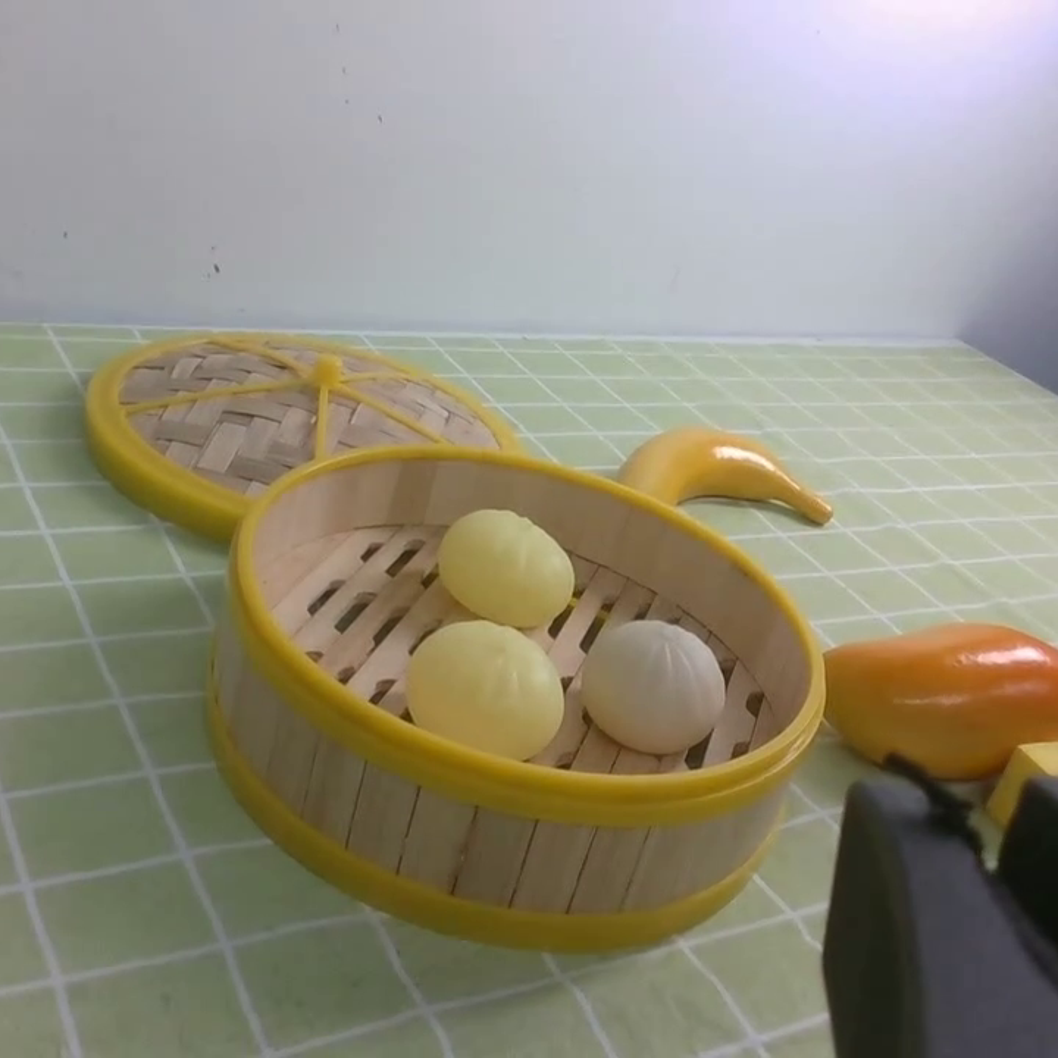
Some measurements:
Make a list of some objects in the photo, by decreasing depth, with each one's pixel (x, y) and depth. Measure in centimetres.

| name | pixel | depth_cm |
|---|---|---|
| yellow banana | [681, 465] | 70.6 |
| woven steamer lid | [190, 429] | 61.8 |
| bamboo steamer basket | [589, 844] | 40.0 |

